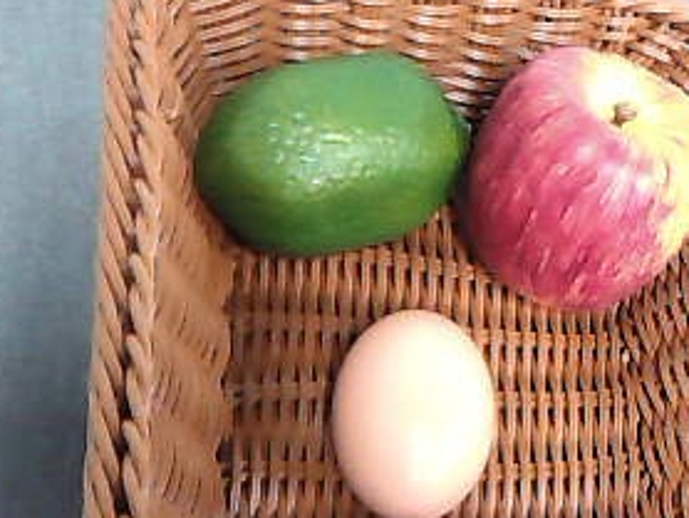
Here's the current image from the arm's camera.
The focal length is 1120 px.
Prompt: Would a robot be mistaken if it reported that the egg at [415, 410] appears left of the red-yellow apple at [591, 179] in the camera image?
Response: No.

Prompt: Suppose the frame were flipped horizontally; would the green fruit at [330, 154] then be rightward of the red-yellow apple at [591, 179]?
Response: Yes.

